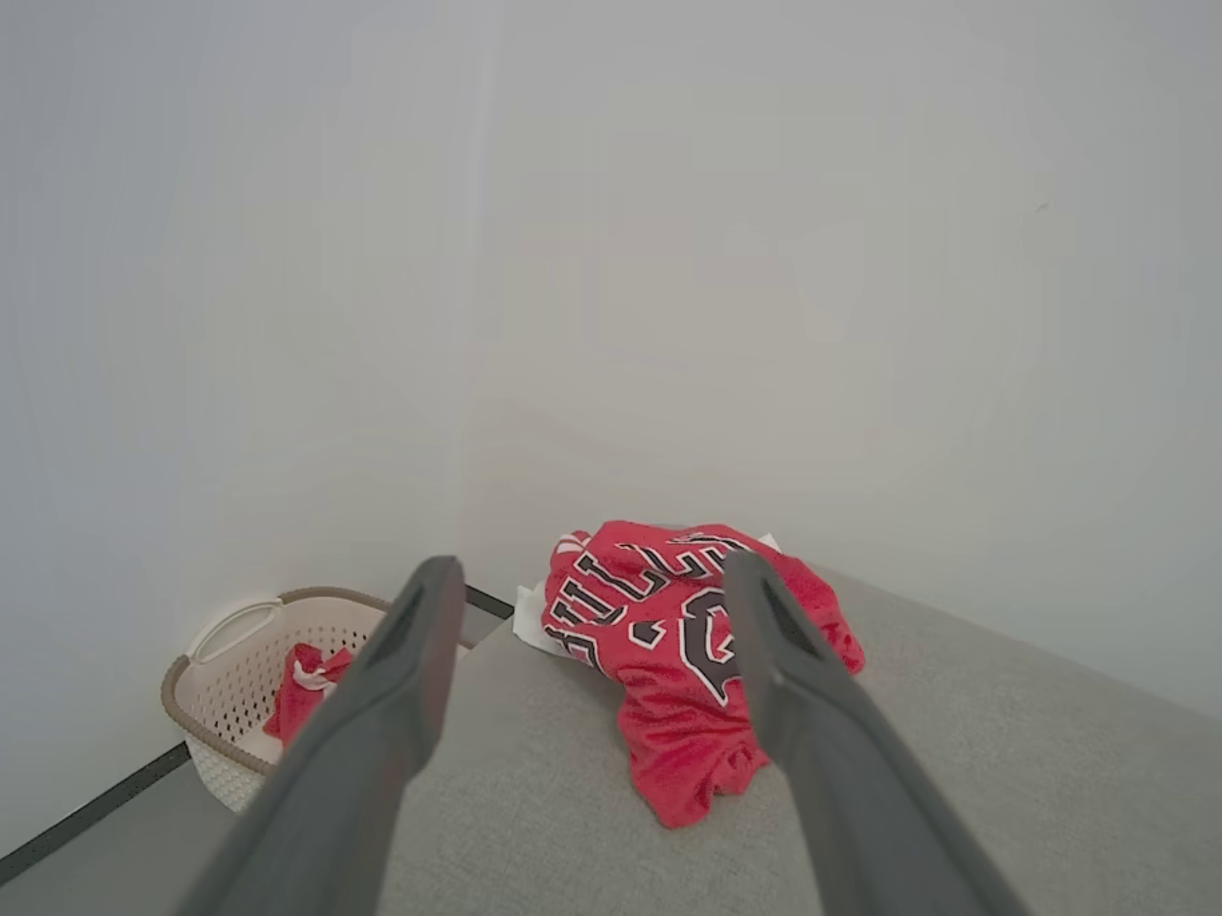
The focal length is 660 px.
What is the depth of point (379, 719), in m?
0.07
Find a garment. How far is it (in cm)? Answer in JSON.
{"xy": [635, 616], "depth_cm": 38.9}
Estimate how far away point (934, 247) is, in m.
0.60
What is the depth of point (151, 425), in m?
0.56
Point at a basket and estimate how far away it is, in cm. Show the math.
Pixel: (225, 676)
Edges: (193, 758), (317, 587)
Size in pixels = sqrt((317 - 193)^2 + (758 - 587)^2) = 211 px
Real size: about 22.8 cm
Distance = focal length * real size / size in pixels = 660 * 22.8 / 211 = 71.3 cm
